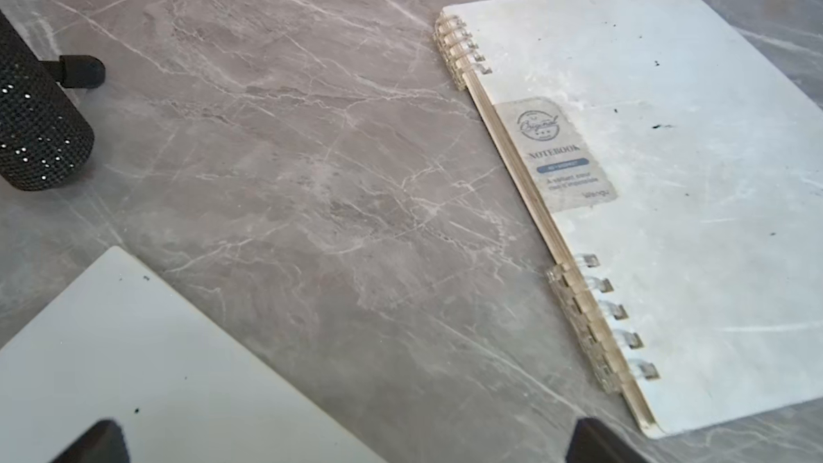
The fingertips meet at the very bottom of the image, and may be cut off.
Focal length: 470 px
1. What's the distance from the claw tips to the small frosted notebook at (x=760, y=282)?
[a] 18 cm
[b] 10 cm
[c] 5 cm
[a]
